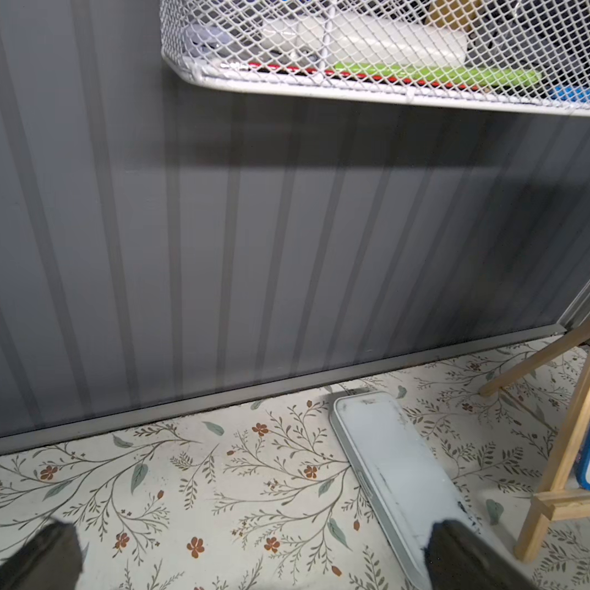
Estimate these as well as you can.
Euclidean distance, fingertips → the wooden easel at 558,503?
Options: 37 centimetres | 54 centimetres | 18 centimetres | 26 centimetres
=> 37 centimetres
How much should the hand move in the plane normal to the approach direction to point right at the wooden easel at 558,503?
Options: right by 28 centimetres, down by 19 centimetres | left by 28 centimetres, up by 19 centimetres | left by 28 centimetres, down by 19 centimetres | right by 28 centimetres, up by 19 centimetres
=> right by 28 centimetres, down by 19 centimetres
